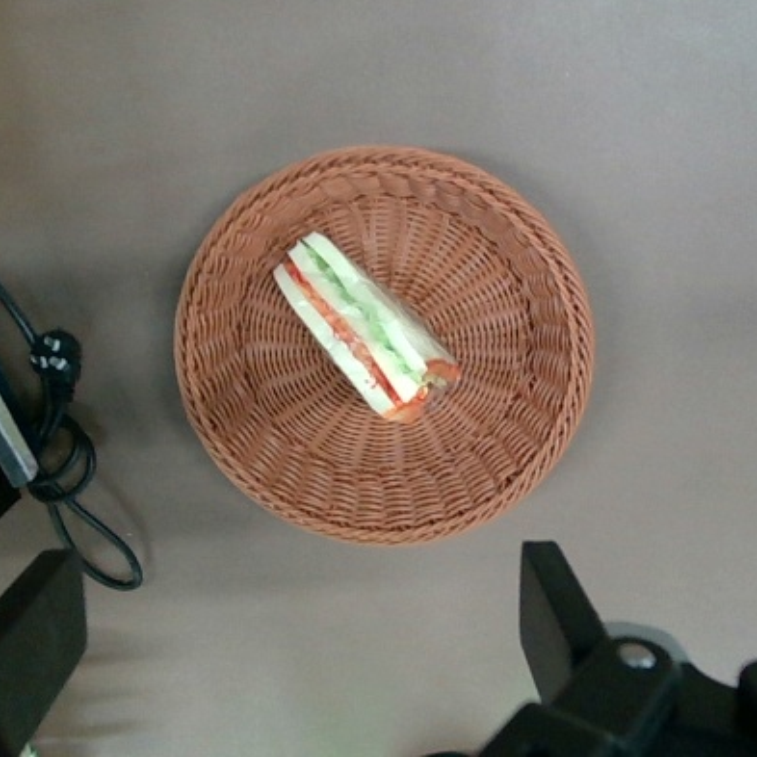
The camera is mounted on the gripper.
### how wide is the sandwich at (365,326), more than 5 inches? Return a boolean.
false

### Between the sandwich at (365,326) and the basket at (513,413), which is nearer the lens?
sandwich

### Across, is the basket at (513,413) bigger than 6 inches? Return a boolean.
true

